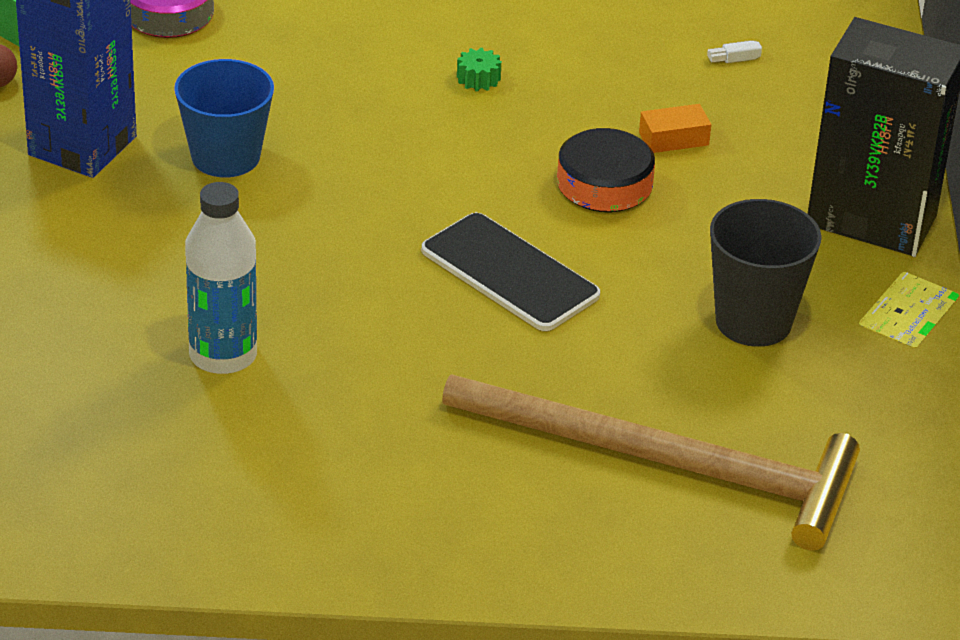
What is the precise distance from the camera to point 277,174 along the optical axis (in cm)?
248.4

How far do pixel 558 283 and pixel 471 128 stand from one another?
0.785 feet

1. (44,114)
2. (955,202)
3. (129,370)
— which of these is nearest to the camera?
(129,370)

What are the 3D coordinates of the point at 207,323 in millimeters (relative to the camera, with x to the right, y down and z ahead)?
(-217, 3, 2246)

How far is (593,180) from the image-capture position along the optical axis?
244.0 cm

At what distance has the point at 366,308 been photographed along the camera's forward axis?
2.348 metres

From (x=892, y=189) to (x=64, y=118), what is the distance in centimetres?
71.5

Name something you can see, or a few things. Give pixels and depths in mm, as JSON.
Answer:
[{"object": "cup", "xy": [760, 268], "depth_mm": 2261}, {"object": "hammer", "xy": [678, 451], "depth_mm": 2197}]

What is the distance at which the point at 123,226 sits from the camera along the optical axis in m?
2.419

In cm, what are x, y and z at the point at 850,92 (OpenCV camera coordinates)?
(31.0, -19.0, 235.7)

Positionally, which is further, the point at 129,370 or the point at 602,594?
the point at 129,370

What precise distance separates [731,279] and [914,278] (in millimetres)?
207

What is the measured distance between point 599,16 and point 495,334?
1.592 ft

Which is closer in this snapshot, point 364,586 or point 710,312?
point 364,586

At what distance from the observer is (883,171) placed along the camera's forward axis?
2391 millimetres

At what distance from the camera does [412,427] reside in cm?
223.8

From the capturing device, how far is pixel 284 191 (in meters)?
2.466

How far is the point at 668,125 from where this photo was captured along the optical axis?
99.38 inches
